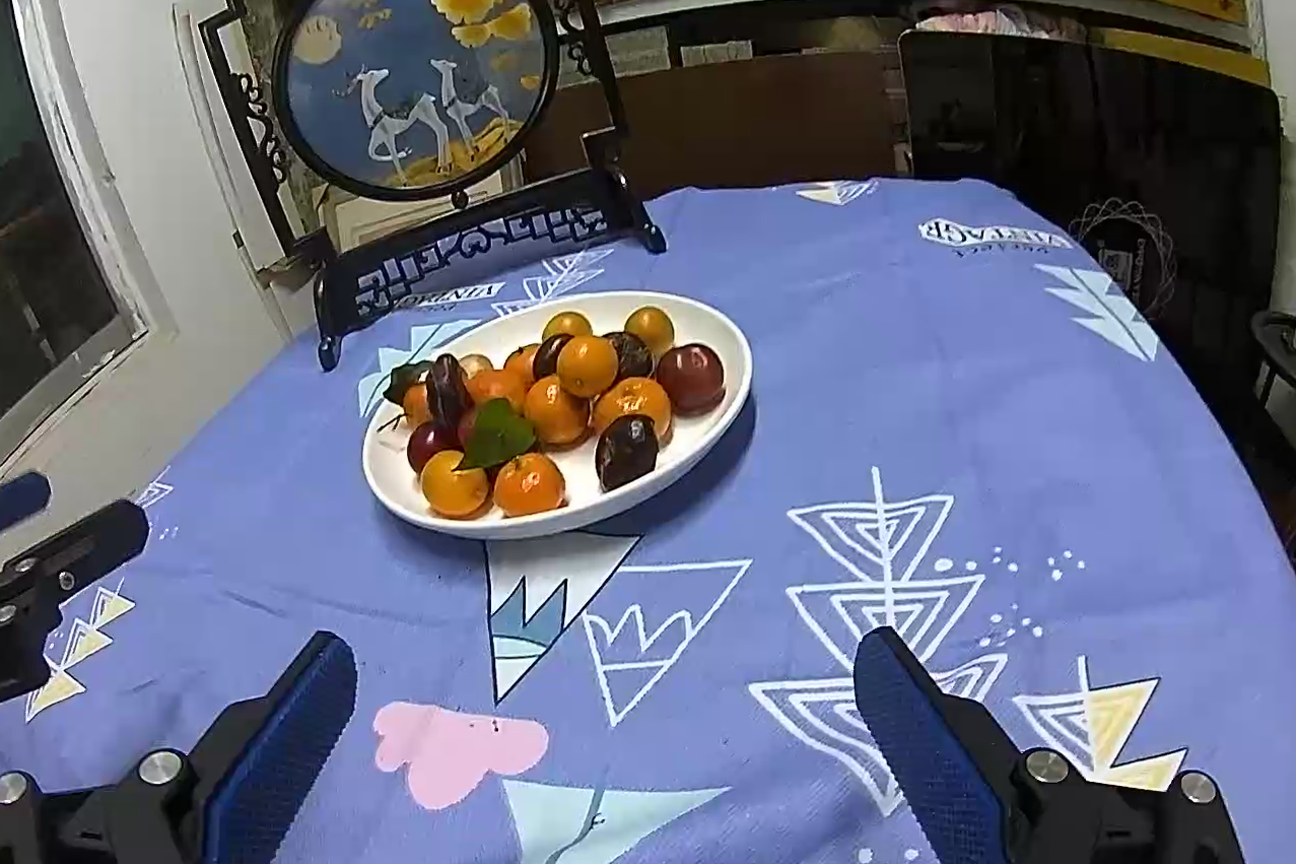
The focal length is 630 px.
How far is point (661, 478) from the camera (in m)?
0.306
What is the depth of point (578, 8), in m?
0.548
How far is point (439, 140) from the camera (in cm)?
59.3
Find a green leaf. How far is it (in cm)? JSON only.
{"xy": [497, 429], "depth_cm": 34.8}
